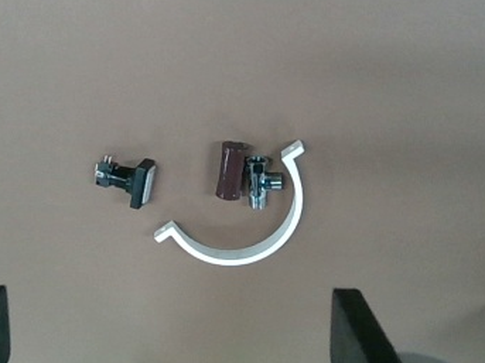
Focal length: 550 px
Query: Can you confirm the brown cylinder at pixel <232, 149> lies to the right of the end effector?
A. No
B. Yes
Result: B
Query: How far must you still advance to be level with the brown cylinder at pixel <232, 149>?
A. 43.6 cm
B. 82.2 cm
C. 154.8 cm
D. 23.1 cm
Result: A
